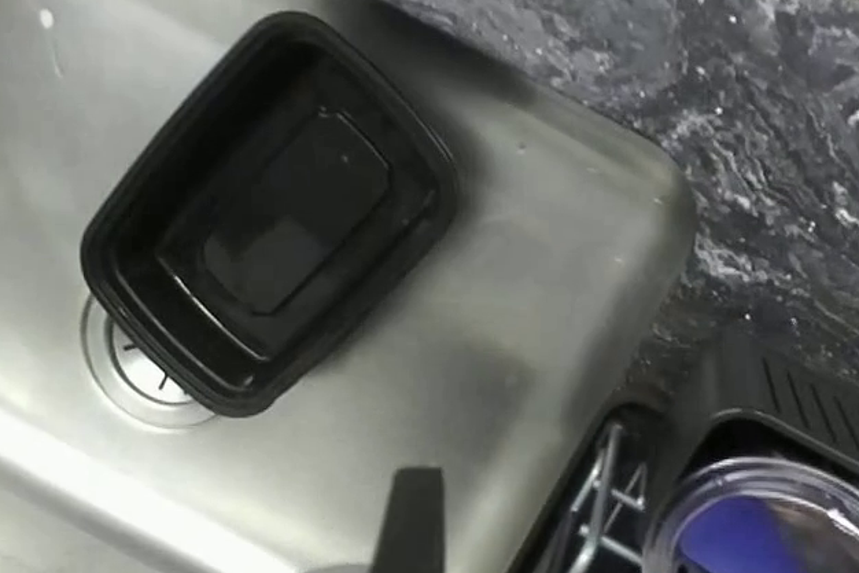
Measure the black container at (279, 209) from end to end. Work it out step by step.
Actual span ~ 22.2 cm
Edges: (142, 348), (390, 86)
Span in pixels = sqrt((390 - 142)**2 + (348 - 86)**2) = 361 px
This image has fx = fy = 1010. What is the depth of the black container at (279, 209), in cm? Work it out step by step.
Distance from the camera = focal length * actual span / span in pixels = 1010 * 22.2 / 361 = 62.1 cm
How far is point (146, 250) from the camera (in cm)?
63.2
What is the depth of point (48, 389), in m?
0.69
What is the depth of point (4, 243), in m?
0.67
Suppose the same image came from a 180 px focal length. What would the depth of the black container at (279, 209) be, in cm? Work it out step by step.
Distance from the camera = focal length * actual span / span in pixels = 180 * 22.2 / 361 = 11.1 cm
